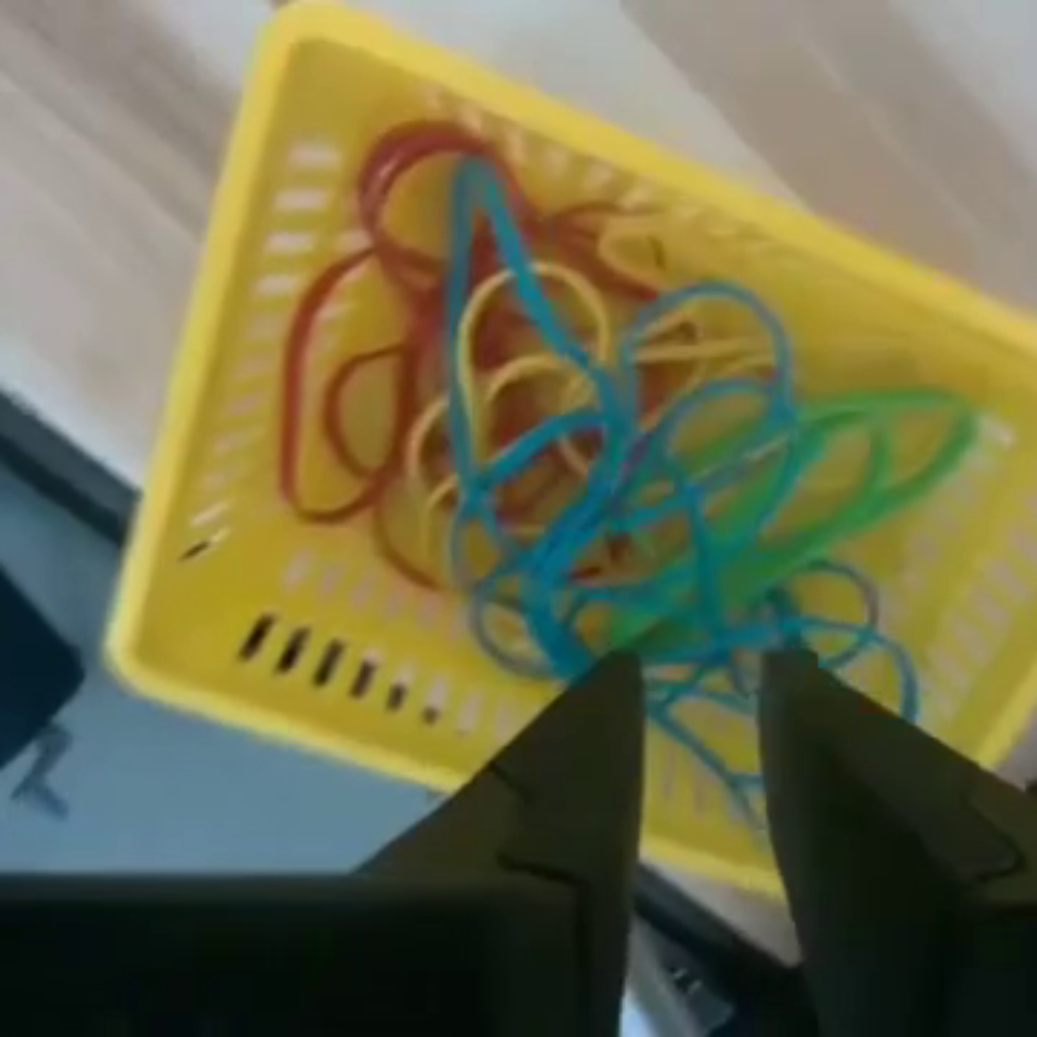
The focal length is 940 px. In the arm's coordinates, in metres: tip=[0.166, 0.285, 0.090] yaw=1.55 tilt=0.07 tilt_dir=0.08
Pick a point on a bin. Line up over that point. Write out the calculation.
Bin: pixel (845, 266)
Where the gripper would land: (667, 429)
Offset right in the picture ≈ 0.023 m
Offset up in the picture ≈ 0.040 m
Picture right, in the arm's axes = (cos(yaw), sin(yaw)) = (cos(1.55), sin(1.55)) = (0.021, 1.000)
Picture up, in the arm's axes = (-sin(yaw), cos(yaw)) = (-1.000, 0.021)
Move = offset right × picture right + offset up × picture up = 0.023 × (0.021, 1.000) + 0.040 × (-1.000, 0.021) = (-0.040, 0.024) m
Target = tip + move = (0.166, 0.285) + (-0.040, 0.024) = (0.126, 0.309) m
Length of the move = √((-0.040)² + 0.024²) = 0.047 m
Lined up before moving (within 0.02 m)? 0.047 ≥ 0.02, so no
